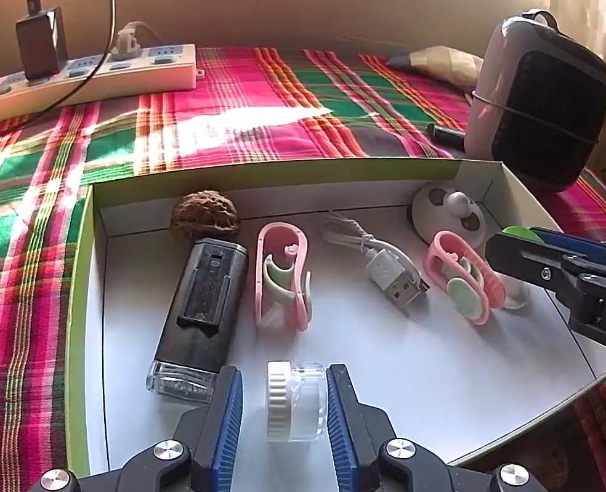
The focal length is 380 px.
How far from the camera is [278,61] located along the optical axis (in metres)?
0.400

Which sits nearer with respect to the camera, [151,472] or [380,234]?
[151,472]

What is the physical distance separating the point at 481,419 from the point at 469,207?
0.115 meters

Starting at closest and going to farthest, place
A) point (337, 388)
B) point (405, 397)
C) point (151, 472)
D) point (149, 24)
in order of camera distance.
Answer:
point (151, 472) < point (337, 388) < point (405, 397) < point (149, 24)

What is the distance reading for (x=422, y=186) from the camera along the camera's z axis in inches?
8.52

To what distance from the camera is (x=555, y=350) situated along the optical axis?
0.544 ft

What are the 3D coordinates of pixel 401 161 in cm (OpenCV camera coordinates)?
(5.4, -4.6, 19.9)

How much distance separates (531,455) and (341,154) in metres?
0.217

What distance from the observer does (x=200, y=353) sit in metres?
0.121

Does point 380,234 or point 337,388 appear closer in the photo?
point 337,388

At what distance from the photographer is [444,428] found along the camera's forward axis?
0.433 ft

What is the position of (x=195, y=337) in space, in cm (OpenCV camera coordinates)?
(-3.7, 3.1, 12.3)

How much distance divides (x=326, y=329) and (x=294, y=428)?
0.186 feet

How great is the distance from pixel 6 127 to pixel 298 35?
0.395 meters

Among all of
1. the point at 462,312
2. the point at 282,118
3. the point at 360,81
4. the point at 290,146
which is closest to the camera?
the point at 462,312

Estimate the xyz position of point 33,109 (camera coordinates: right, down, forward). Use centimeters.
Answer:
(-24.5, -13.4, 27.1)

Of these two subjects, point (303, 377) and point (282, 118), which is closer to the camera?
point (303, 377)

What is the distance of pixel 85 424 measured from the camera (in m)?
0.093

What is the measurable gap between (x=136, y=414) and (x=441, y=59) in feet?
1.605

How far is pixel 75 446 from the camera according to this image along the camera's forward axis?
0.080 meters

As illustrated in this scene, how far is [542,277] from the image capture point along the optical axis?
135mm

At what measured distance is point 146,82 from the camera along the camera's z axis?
0.973 ft

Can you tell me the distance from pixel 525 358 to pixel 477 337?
0.030 m
